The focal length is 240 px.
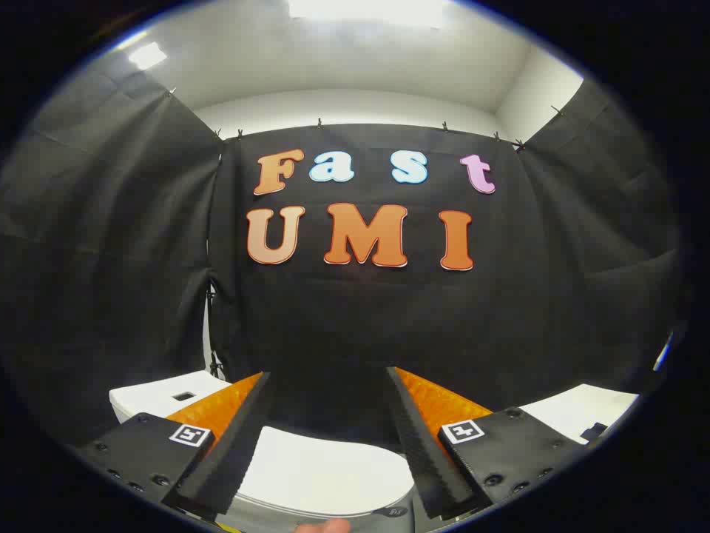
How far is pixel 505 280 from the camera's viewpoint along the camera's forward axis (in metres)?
1.104

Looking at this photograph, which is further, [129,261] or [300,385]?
[300,385]

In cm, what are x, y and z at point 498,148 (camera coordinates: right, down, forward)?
(102.5, -94.5, 127.9)

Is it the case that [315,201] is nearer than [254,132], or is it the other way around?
[315,201]

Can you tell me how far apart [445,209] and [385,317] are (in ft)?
2.331

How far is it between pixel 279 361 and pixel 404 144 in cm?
163.6

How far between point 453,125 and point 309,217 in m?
1.339

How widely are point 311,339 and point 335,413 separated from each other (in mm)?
509

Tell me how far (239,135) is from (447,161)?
60.49 inches

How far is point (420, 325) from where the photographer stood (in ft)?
3.660

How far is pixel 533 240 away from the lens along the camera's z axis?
1.113 m

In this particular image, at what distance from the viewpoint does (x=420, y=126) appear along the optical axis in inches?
53.32

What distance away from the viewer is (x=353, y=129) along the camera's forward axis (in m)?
1.385

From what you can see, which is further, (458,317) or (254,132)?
(254,132)

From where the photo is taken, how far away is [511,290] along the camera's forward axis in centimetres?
108.9

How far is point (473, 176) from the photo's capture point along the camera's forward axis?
1.233m

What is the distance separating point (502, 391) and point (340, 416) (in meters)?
0.919

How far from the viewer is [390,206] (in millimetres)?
1222

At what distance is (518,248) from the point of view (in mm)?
1121

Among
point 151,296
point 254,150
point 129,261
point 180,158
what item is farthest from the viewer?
point 254,150

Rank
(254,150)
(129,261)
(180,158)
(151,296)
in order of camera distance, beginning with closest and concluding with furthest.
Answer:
1. (129,261)
2. (151,296)
3. (180,158)
4. (254,150)

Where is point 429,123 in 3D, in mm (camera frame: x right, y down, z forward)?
(566, -1189, 1411)

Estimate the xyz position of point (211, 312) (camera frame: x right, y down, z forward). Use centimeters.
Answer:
(-86.9, 31.3, 126.4)
